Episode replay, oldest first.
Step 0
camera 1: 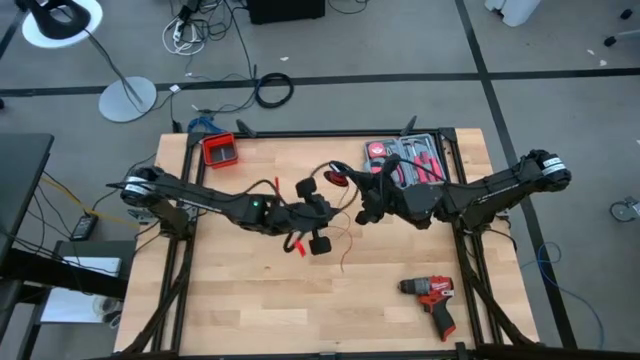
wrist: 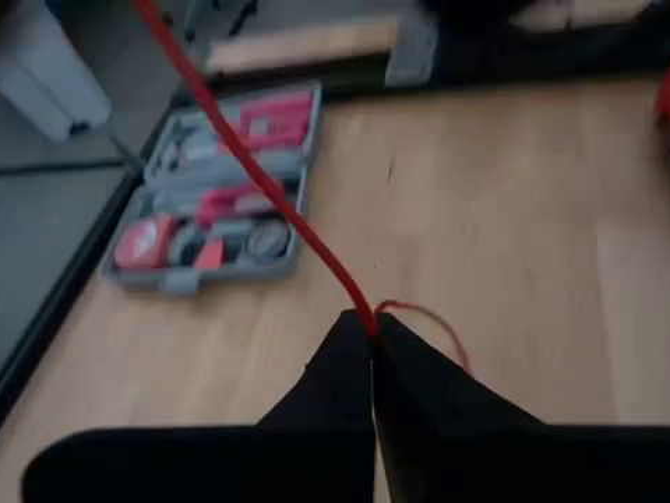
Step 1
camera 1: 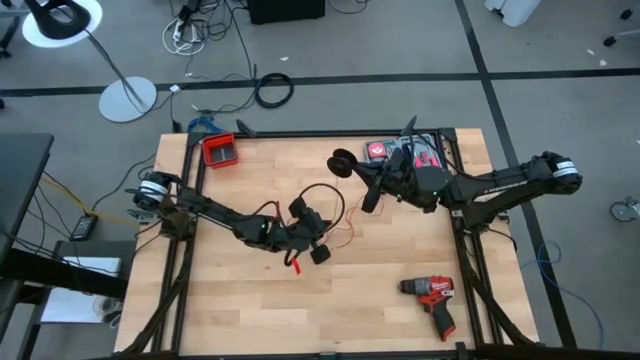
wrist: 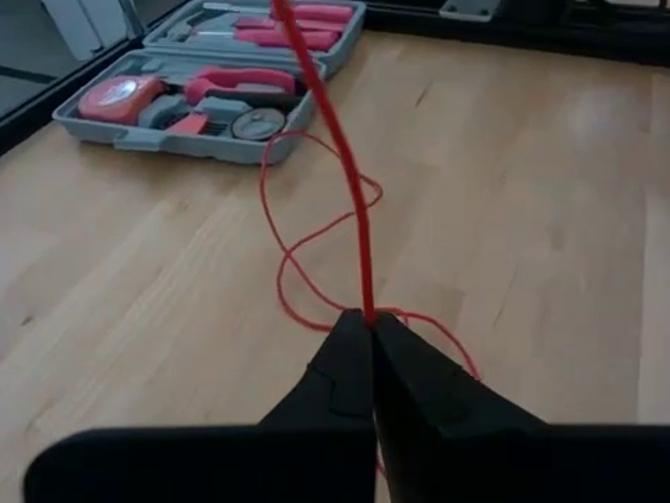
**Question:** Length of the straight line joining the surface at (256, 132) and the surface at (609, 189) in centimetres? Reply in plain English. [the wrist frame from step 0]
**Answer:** Measured point to point, the surface at (256, 132) and the surface at (609, 189) are 35.5 cm apart.

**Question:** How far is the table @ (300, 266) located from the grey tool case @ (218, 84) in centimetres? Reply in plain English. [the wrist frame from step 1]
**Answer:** The estimated distance from the grey tool case @ (218, 84) to the table @ (300, 266) is 21.3 cm.

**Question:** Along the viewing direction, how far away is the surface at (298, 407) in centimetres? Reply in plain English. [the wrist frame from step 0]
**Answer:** The camera is separated from the surface at (298, 407) by 6.3 cm.

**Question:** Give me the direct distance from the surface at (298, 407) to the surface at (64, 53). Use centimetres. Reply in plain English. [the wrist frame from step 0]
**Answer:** The distance of the surface at (298, 407) from the surface at (64, 53) is about 270.0 cm.

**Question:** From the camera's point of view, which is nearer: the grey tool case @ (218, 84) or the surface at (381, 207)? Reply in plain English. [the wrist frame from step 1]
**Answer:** Checking the grey tool case @ (218, 84) against the surface at (381, 207), the one with less depth is the surface at (381, 207).

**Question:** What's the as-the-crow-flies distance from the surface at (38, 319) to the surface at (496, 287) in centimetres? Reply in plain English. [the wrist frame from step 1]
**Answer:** Straight-line distance, the surface at (38, 319) to the surface at (496, 287): 26.1 cm.

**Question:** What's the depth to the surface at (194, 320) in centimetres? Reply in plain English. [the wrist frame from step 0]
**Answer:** Along the camera's viewing axis, the surface at (194, 320) is 40.1 cm out.

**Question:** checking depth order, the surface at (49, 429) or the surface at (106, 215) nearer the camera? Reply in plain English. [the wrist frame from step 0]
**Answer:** Of the two, the surface at (49, 429) and the surface at (106, 215), the one nearest the camera is the surface at (49, 429).

